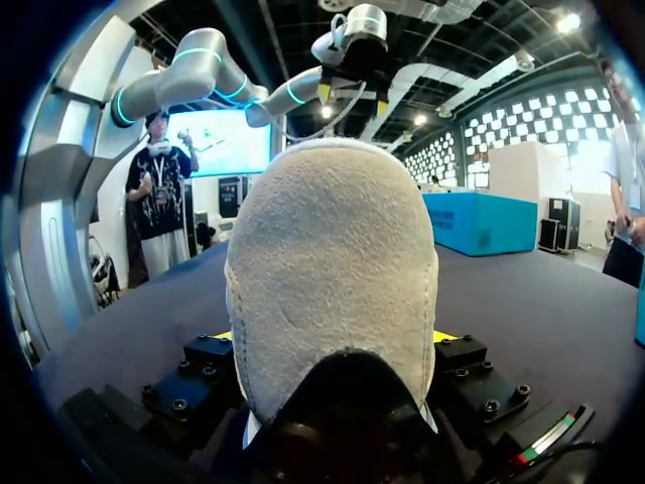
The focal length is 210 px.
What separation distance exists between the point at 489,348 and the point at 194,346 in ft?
0.66

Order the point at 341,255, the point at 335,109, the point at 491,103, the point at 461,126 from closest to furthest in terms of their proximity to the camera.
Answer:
1. the point at 341,255
2. the point at 491,103
3. the point at 461,126
4. the point at 335,109

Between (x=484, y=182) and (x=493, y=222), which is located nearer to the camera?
(x=493, y=222)

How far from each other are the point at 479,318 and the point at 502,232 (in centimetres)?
35.0

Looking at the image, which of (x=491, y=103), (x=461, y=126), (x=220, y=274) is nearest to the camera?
(x=220, y=274)

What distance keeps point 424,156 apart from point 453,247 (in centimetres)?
763.5

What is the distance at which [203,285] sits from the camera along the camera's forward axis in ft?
0.88

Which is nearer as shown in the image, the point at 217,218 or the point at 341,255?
the point at 341,255

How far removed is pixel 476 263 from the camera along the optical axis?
35.4 centimetres

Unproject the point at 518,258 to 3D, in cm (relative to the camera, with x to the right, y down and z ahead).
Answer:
(42.5, 2.5, 36.1)

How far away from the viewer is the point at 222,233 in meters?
3.66

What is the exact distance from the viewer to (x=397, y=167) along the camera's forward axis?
65 mm

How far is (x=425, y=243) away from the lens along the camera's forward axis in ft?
0.22

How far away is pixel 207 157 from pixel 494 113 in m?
6.84

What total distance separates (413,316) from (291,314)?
0.04 metres

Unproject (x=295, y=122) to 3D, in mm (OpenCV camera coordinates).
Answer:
(-1507, -4623, 6756)

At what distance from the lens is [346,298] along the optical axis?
57 mm

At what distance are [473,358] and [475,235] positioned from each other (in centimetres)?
41.5

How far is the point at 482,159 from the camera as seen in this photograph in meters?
4.82

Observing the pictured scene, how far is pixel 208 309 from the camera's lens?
20.4 cm

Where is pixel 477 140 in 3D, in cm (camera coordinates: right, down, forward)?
(429.5, -327.5, 482.5)

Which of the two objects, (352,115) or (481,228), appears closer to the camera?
(481,228)

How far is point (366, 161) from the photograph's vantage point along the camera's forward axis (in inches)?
2.39
